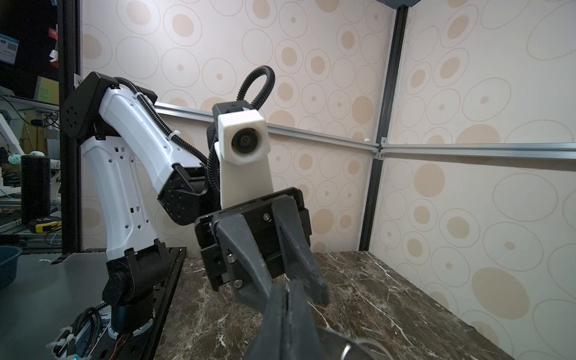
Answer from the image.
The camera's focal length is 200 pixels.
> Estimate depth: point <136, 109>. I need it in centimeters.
30.0 centimeters.
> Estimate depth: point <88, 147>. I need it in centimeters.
32.4 centimeters.
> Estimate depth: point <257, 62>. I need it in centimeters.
66.5 centimeters.
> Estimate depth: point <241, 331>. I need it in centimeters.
40.4 centimeters.
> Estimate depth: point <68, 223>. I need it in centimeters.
55.7 centimeters.
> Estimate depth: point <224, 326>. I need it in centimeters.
41.2 centimeters.
